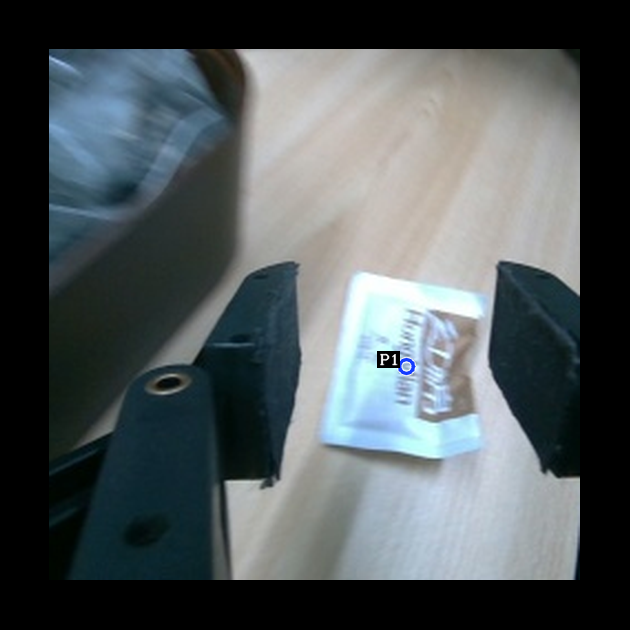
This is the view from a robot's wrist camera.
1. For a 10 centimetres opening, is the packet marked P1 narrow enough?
Yes
